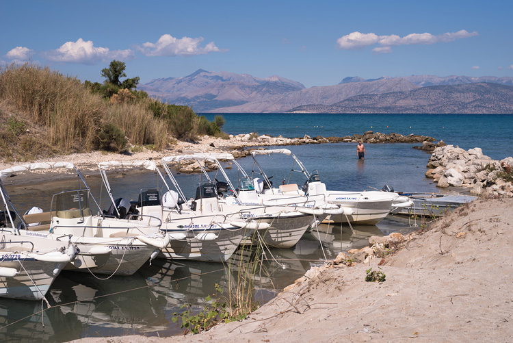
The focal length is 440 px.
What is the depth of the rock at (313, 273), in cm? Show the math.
Edge pixels: (306, 277), (318, 267)
Physical span ≈ 34.7 cm
Apparent span = √((318 - 306)² + (277 - 267)²) = 16 px
Depth = focal length · physical span / apparent span = 440 · 34.7 / 16 = 954.3 cm
